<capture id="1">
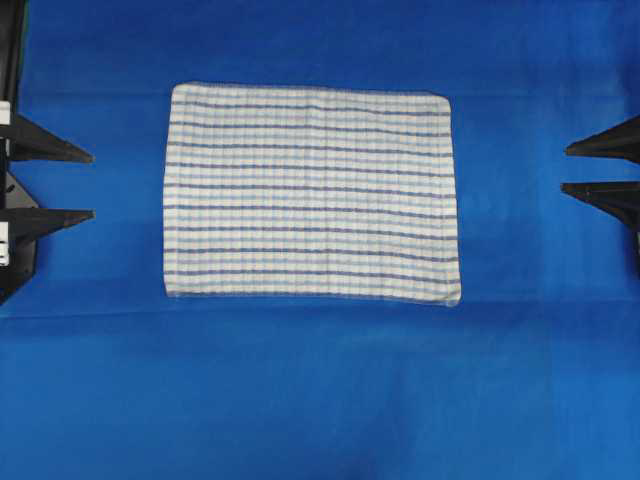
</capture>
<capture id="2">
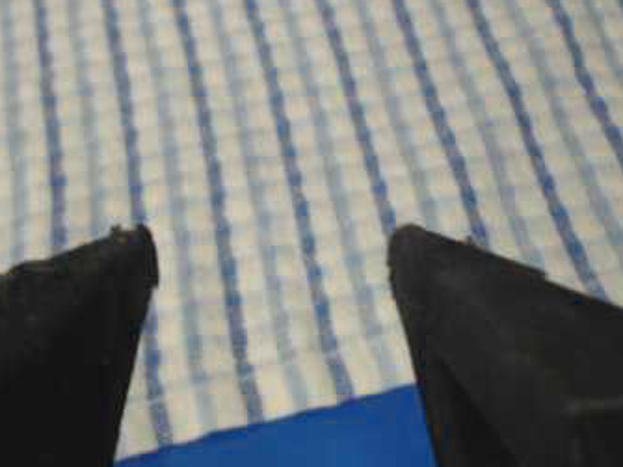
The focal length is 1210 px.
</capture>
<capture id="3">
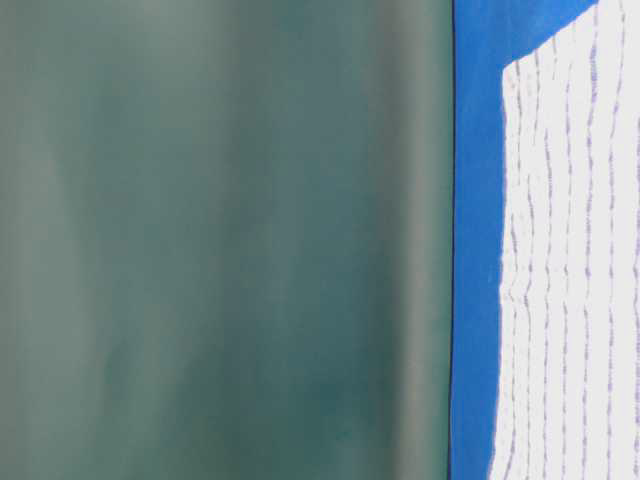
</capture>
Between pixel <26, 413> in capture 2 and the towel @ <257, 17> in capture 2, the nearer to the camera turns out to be pixel <26, 413> in capture 2.
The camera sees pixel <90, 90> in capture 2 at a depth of 0.437 meters.
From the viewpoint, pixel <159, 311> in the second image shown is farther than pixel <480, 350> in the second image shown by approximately 0.260 meters.
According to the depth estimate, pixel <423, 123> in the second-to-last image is 0.414 meters from the camera.
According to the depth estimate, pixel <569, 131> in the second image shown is 0.406 meters from the camera.
